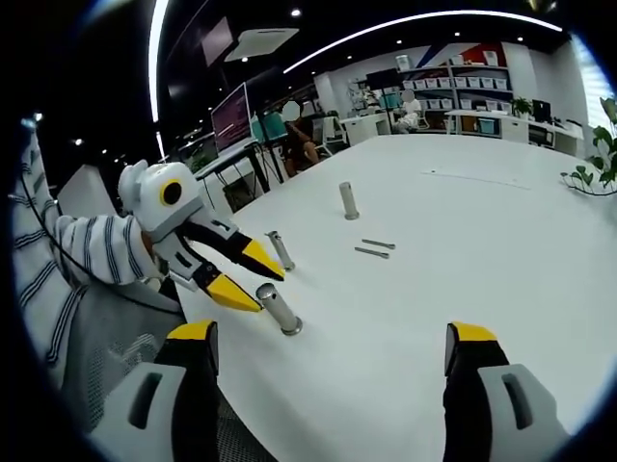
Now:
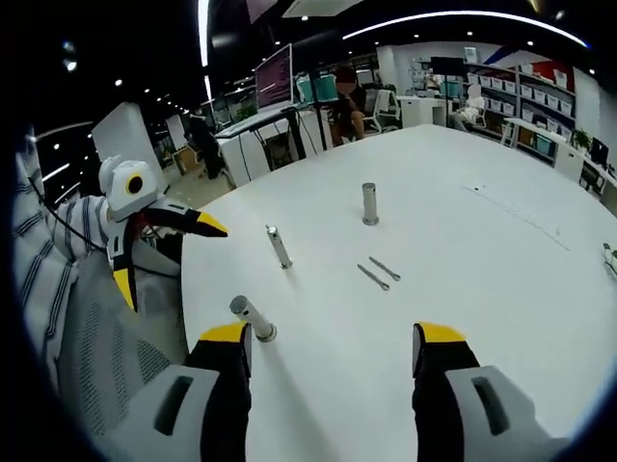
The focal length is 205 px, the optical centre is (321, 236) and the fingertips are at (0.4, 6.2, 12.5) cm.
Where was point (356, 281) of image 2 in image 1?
[357, 259]
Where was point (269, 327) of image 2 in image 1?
[294, 319]
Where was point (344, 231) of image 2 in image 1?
[332, 228]
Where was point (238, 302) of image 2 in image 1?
[265, 288]
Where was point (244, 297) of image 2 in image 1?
[271, 284]
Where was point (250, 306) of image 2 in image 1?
[276, 290]
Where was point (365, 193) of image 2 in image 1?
[343, 193]
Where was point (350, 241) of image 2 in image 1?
[340, 234]
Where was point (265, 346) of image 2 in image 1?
[292, 338]
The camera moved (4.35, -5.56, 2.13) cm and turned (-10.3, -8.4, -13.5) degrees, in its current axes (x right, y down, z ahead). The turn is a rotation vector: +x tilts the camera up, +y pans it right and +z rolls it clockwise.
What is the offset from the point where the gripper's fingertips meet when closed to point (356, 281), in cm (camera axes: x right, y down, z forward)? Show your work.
Match in image 1: (357, 259)
Lens distortion: small
Without the rotation = (357, 259) rotated by (10.3, 8.4, 13.5) degrees = (386, 234)
Shift in y = 234 - 281 = -47 px
Pixels from centre = 234 - 236 = -2 px
Depth = (focal length · move down - pixels from centre · move ahead) / shift = (205 · (-5.56) - (-2) · 2.13) / (-47) = (-1139.8 - (-4.26)) / (-47) = -1135.54 / (-47) = 24.2 cm
Right of the camera ≈ 4.3 cm
Down from the camera ≈ 5.5 cm
Offset = (right, down, depth) - fingertips = (4.3, 5.5, 24.2) - (0.4, 6.2, 12.5) = (3.9, -0.7, 11.7) cm
Would the fingertips close on that exact spot? no
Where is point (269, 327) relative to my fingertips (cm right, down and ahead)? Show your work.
Match in image 1: (294, 319)
Lens distortion: too large to triangulate
Estimated depth ≈ 19.8 cm
Right of the camera ≈ -5.6 cm
Down from the camera ≈ 9.8 cm
Offset = (right, down, depth) - fingertips = (-5.6, 9.8, 19.8) - (0.4, 6.2, 12.5) = (-6.0, 3.6, 7.3) cm
Would the fingertips close on that exact spot? no
